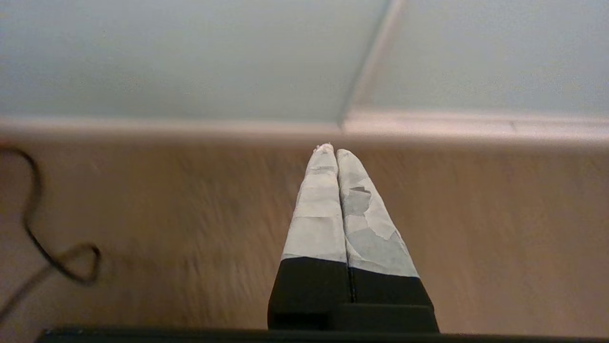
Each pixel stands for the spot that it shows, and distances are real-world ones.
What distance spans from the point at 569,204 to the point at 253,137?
35.30 inches

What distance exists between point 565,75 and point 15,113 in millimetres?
1104

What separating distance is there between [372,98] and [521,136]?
460 mm

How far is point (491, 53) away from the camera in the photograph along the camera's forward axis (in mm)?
464

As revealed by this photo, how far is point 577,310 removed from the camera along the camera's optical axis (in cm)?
74.6

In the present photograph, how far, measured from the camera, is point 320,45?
0.46m

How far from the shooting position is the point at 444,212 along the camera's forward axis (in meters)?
0.80

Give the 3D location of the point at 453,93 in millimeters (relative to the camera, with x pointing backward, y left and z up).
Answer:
(-569, -278, 150)

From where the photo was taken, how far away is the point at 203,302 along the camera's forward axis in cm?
68.2

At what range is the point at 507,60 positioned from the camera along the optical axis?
48.2cm

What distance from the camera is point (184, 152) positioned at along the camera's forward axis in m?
0.77

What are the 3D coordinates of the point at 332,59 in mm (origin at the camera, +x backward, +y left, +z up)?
(-492, -43, 183)

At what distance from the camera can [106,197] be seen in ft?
2.35

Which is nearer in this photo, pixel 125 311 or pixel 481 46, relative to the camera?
pixel 481 46

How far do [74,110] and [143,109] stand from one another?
0.15m

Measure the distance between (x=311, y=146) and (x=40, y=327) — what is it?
695mm

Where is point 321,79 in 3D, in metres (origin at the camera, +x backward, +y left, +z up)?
(-0.547, -0.028, 0.167)

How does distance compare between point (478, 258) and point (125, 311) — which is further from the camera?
point (478, 258)

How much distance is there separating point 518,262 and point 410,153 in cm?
39.7

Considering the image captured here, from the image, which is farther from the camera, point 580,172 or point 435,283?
point 580,172

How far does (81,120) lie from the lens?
68.8 cm

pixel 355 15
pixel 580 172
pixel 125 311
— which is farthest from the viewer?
pixel 580 172

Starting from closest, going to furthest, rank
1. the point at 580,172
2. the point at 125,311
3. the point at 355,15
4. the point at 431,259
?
the point at 355,15 → the point at 125,311 → the point at 431,259 → the point at 580,172
